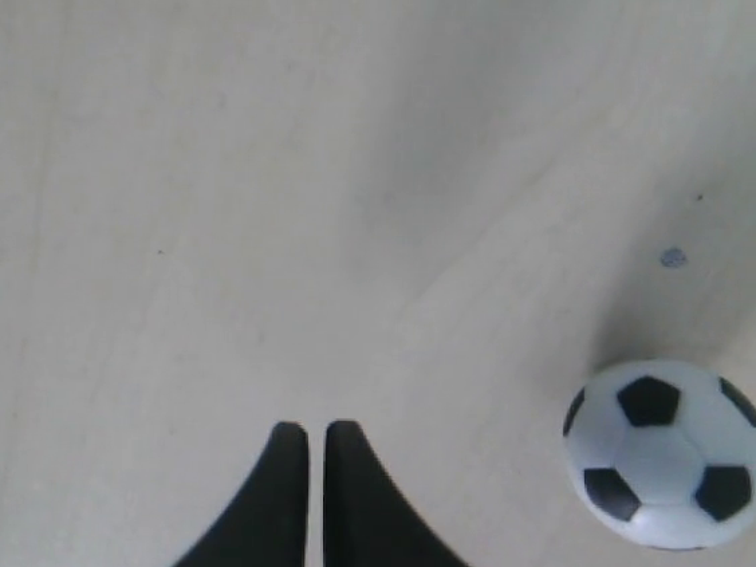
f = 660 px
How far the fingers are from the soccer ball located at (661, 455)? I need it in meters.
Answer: 0.058 m.
